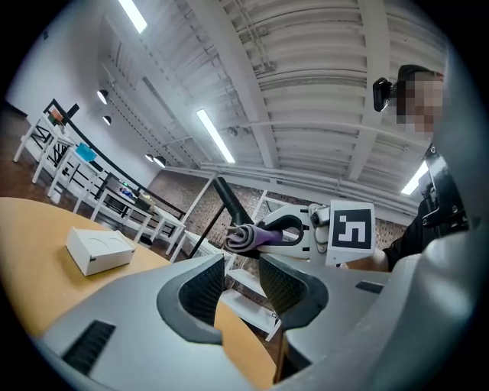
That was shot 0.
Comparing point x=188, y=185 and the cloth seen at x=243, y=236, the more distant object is point x=188, y=185.
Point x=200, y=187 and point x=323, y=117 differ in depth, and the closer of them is point x=323, y=117.
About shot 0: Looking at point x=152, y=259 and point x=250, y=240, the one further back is point x=152, y=259.
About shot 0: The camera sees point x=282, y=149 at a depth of 2.21 metres.
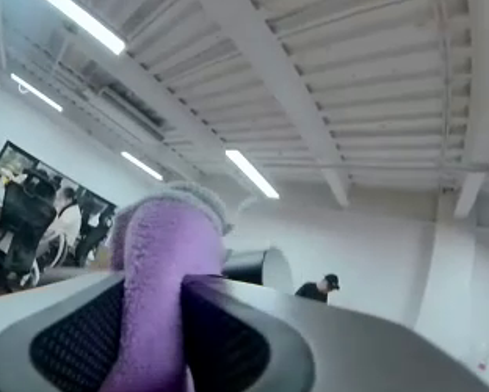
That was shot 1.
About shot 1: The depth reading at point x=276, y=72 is 1.93 metres.
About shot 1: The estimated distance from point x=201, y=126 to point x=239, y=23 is 2.05 metres.
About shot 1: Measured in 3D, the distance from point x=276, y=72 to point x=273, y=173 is 2.56 metres.
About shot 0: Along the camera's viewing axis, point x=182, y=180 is 4.42 metres out.
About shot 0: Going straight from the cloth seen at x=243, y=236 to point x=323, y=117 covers 2.00 metres.
